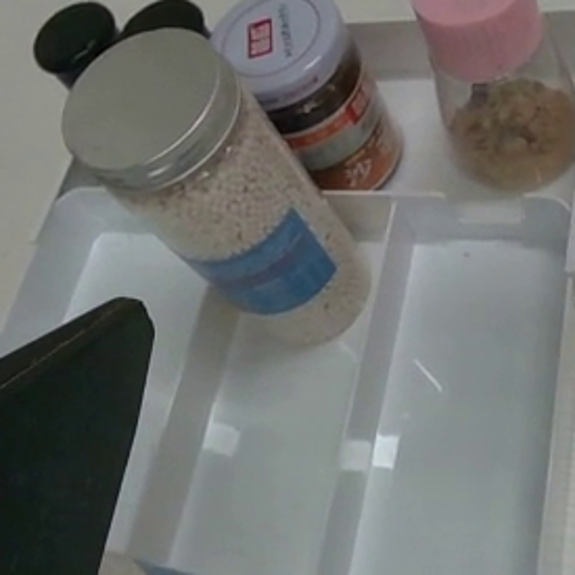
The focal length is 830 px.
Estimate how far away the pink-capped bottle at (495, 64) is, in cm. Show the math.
True size ~ 4.9 cm
Opposite edges: (437, 83), (553, 46)
Size in the image = sqrt((553 - 437)**2 + (83 - 46)**2) = 122 px
Distance from the camera = focal length * true size / size in the image = 830 * 4.9 / 122 = 33.3 cm
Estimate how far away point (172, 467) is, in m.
0.357
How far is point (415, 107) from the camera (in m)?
0.429
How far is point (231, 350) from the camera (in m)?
0.384
